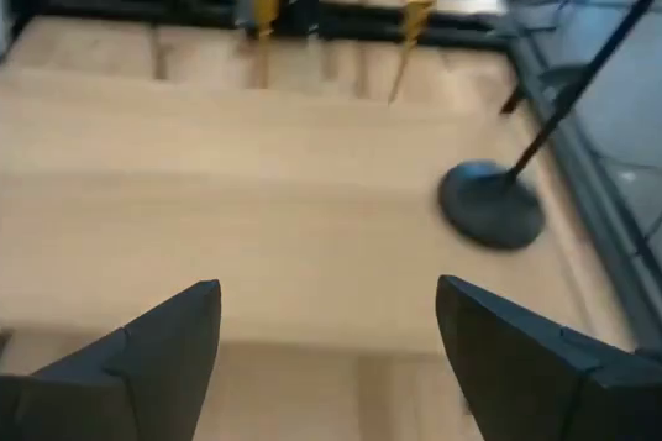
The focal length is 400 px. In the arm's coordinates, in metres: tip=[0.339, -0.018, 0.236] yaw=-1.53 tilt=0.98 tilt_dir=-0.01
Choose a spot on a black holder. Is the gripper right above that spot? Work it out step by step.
Black holder: pixel (489, 203)
Where the gripper would land: (284, 432)
Error right in the image ≈ 0.119 m
Error up in the image ≈ 0.108 m
Image right, in the arm's axes = (cos(yaw), sin(yaw)) = (cos(-1.53), sin(-1.53)) = (0.041, -0.999)
Image up, in the arm's axes = (-sin(yaw), cos(yaw)) = (0.999, 0.041)
Move = error right × image right + error up × image up = 0.119 × (0.041, -0.999) + 0.108 × (0.999, 0.041) = (0.113, -0.114) m
New position = tip + move = (0.339, -0.018) + (0.113, -0.114) = (0.452, -0.132) m
Length of the move = √(0.113² + (-0.114)²) = 0.161 m
Lined up (within 0.02 m)? 0.161 ≥ 0.02, so no
